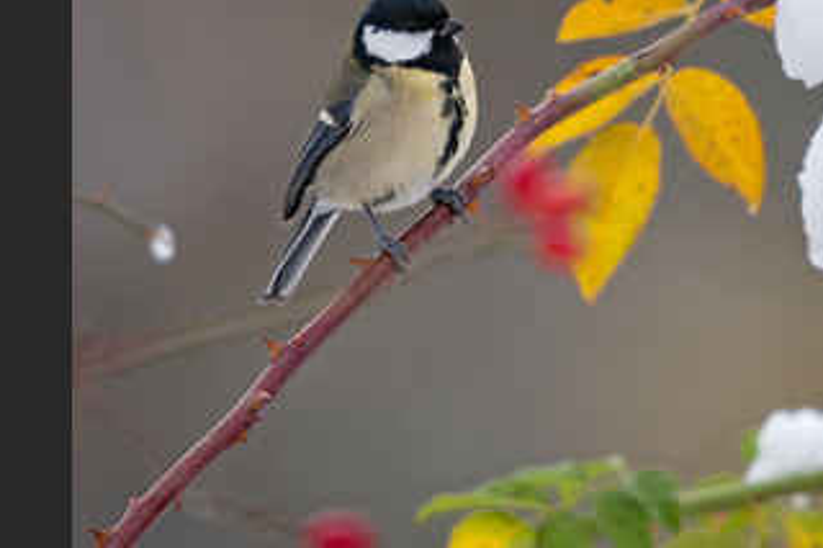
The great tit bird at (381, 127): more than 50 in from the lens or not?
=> No
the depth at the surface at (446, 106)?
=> Approximately 35.9 in
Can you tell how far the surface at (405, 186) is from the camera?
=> Approximately 35.6 in
